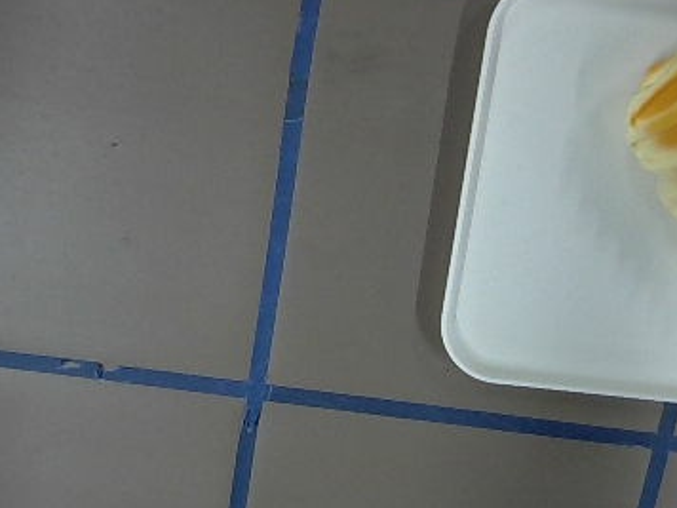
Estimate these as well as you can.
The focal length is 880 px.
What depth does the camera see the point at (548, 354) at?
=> 50.2 cm.
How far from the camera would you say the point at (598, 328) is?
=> 50.0 cm.
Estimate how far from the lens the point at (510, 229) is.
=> 48.6 cm.
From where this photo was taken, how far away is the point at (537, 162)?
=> 47.9 cm.
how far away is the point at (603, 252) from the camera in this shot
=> 49.1 cm.
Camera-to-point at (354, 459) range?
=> 51.2 cm.
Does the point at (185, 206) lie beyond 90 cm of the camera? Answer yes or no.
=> No.
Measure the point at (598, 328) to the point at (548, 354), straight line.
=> 3.1 cm.
